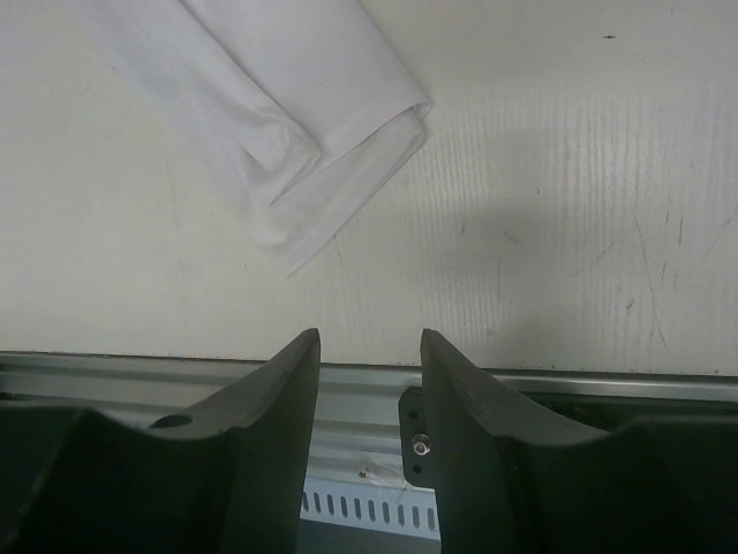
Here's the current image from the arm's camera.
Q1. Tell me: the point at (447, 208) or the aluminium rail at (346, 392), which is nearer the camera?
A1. the point at (447, 208)

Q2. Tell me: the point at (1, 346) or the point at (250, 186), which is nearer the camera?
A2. the point at (250, 186)

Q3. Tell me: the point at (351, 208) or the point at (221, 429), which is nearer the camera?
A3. the point at (221, 429)

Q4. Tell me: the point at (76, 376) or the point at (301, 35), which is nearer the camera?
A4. the point at (301, 35)

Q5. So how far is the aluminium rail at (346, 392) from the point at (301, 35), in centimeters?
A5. 23.0 cm

